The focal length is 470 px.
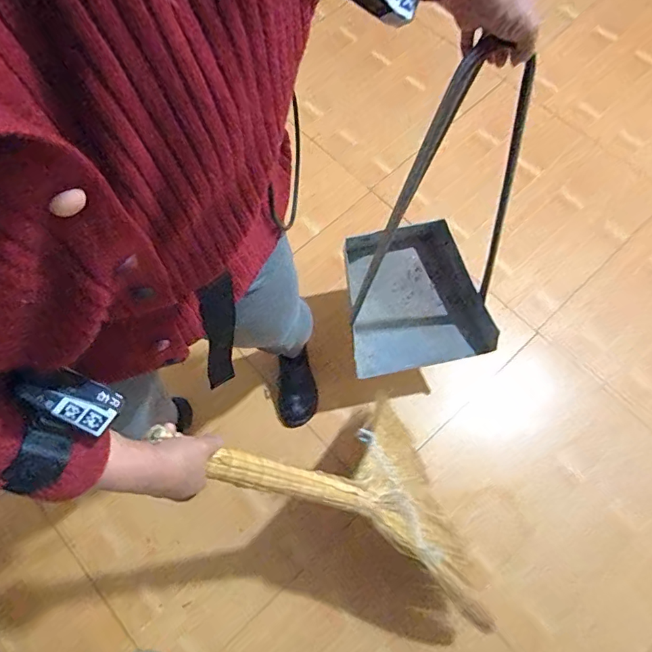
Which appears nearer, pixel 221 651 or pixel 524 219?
pixel 221 651

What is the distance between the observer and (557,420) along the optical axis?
1.223m

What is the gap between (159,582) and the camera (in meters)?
1.048

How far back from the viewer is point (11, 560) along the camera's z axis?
1.052m

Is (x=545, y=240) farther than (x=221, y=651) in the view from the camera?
Yes

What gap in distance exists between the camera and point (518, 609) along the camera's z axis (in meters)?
1.065

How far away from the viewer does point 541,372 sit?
127.4 centimetres

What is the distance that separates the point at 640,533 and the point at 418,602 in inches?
20.42

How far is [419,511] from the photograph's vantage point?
893mm

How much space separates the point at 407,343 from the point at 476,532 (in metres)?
0.501

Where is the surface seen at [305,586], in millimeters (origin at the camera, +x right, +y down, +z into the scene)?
(-46, 581, 1024)

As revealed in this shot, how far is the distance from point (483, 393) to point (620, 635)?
1.910ft

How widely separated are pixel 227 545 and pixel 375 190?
3.526ft

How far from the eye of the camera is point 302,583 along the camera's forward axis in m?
1.026

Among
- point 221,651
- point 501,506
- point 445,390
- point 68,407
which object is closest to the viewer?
point 68,407

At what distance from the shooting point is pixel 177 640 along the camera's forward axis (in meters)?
1.009

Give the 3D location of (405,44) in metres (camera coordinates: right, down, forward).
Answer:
(0.256, -0.920, 1.626)

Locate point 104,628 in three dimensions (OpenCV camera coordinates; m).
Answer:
(-0.499, 0.682, 0.998)

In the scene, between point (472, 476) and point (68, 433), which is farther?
point (472, 476)

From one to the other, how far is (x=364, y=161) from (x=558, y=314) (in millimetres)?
721

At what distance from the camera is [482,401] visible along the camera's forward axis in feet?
4.193

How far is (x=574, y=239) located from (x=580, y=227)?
0.042m

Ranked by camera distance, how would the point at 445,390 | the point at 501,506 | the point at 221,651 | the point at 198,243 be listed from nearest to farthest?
the point at 198,243 → the point at 221,651 → the point at 501,506 → the point at 445,390
